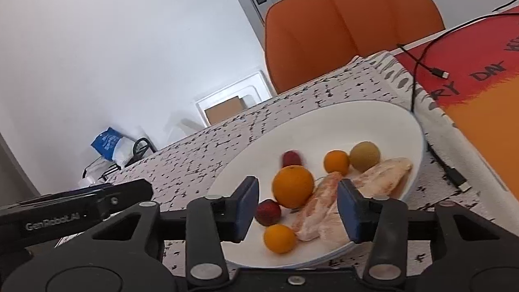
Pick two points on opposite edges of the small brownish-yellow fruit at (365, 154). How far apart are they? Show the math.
Real size ≈ 2.7 cm
Endpoints: (350, 164), (377, 147)
Size in the image = √((377 - 350)² + (164 - 147)²) = 32 px
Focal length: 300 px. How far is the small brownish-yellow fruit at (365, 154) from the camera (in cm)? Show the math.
Distance = focal length × real size / size in the image = 300 × 2.7 / 32 = 25.3 cm
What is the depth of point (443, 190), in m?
0.205
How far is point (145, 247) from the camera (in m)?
0.063
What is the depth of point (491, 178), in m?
0.177
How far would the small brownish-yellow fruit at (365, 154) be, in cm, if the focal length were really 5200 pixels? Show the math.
Distance = focal length × real size / size in the image = 5200 × 2.7 / 32 = 438.8 cm
